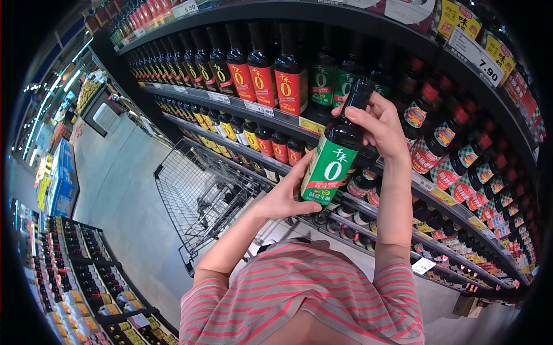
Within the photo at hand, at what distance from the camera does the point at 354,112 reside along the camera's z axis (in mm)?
215

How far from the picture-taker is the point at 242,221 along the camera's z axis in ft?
1.098

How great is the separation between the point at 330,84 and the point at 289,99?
3.98 inches

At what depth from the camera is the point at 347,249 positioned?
127.6cm

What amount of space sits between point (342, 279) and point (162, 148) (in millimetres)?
2278

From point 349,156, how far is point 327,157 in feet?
0.115

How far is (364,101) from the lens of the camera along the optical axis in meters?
0.219

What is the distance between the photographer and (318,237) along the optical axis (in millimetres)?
1357

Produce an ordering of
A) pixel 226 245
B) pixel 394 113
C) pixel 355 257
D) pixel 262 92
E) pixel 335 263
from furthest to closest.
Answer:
1. pixel 355 257
2. pixel 262 92
3. pixel 226 245
4. pixel 335 263
5. pixel 394 113

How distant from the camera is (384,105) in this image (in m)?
0.212

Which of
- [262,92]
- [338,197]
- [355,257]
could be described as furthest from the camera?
[355,257]

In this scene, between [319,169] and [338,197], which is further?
[338,197]

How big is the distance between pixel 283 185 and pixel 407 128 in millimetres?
278

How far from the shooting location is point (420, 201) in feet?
1.389

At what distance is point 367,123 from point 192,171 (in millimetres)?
1209

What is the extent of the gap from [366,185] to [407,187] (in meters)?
0.258

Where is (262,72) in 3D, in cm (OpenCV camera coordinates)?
(-3.6, -23.2, 32.0)

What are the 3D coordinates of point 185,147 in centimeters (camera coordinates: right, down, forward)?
(-64.7, -23.7, 107.4)

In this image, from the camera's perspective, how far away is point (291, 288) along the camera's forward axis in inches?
9.07

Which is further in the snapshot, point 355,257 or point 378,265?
point 355,257

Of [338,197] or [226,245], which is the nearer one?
[226,245]

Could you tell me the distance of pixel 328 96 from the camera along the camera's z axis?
37.4cm

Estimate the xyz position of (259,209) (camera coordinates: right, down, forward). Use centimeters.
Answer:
(-3.9, 5.1, 32.8)
